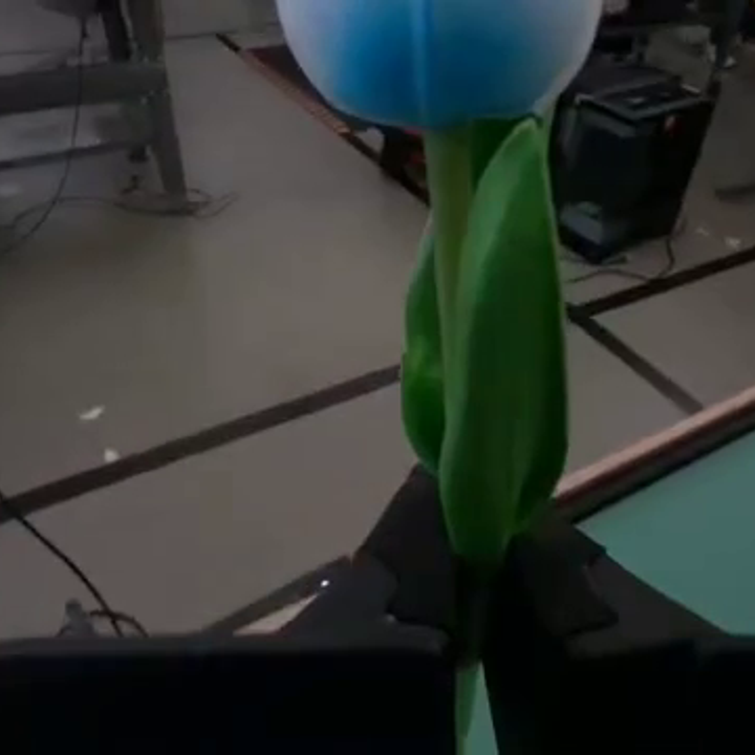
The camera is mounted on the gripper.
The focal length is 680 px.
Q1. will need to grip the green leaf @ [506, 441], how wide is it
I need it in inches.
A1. 0.5 inches

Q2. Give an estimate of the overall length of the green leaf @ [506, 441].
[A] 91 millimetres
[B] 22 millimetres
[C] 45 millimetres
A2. C

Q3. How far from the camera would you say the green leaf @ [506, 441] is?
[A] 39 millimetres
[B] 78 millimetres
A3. B

